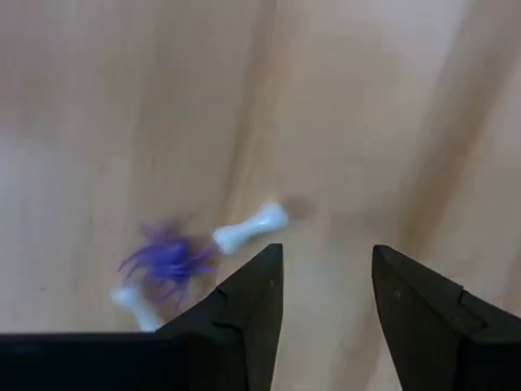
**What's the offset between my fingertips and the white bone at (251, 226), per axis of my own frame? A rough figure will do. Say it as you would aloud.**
left: one inch / up: zero inches / forward: zero inches

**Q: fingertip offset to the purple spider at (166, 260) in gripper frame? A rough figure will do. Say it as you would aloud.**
left: two inches / down: zero inches / forward: zero inches

